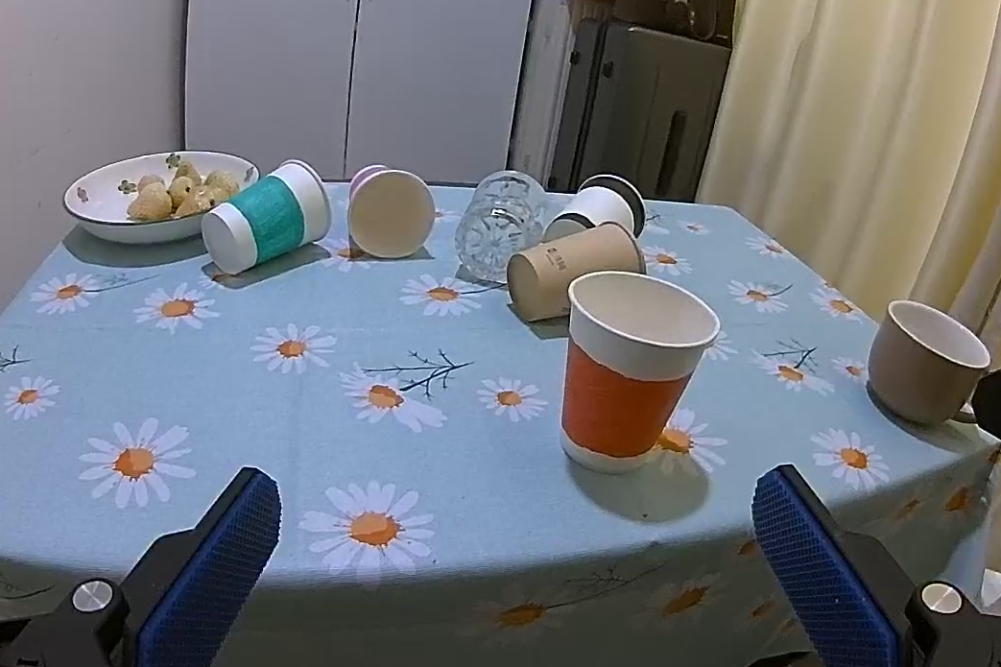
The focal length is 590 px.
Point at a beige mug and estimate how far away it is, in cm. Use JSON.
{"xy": [926, 361], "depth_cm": 36.0}
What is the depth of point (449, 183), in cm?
184.4
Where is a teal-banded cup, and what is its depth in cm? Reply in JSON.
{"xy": [266, 229], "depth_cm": 42.7}
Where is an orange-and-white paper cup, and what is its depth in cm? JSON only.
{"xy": [633, 378], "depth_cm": 27.7}
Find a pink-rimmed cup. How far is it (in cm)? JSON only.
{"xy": [391, 212], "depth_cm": 48.5}
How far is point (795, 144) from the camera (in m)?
1.211
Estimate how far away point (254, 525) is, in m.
0.095
